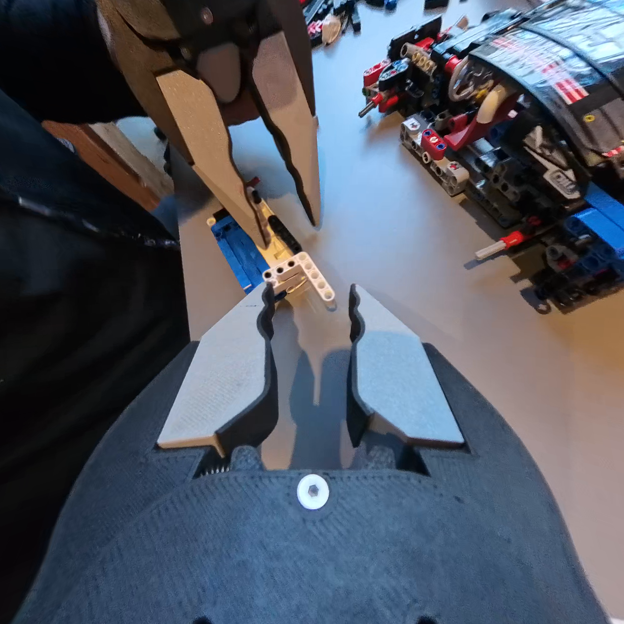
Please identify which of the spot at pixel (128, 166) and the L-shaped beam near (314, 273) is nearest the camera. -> The L-shaped beam near (314, 273).
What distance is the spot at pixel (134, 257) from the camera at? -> 0.217 metres, roughly.
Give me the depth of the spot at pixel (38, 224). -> About 0.168 metres from the camera.
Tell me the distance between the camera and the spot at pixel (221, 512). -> Looks like 0.047 metres.
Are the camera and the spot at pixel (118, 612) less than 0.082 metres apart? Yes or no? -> yes
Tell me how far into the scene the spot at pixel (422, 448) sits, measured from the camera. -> About 0.062 metres from the camera.
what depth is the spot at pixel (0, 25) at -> Depth: 0.195 metres.
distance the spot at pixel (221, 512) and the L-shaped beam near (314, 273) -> The distance is about 0.128 metres.
